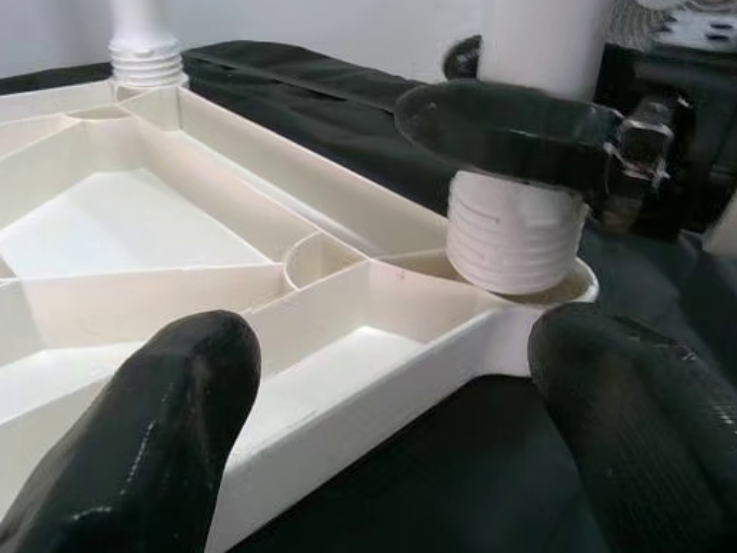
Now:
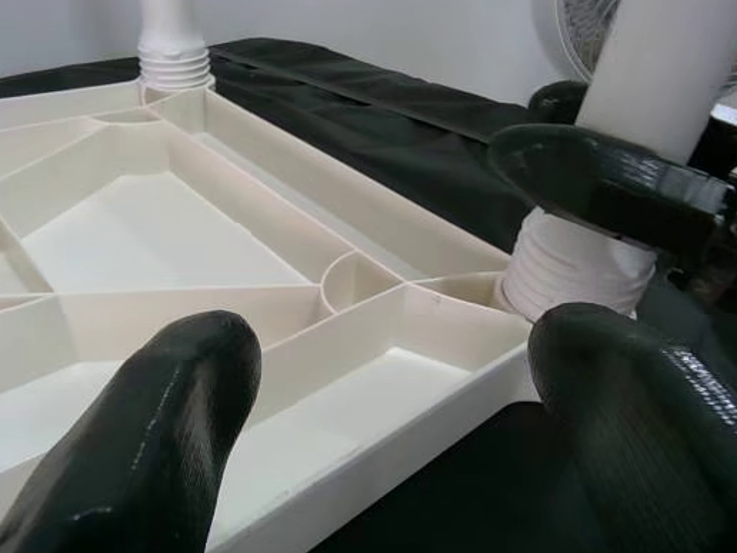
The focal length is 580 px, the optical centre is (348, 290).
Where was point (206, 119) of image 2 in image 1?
[180, 116]
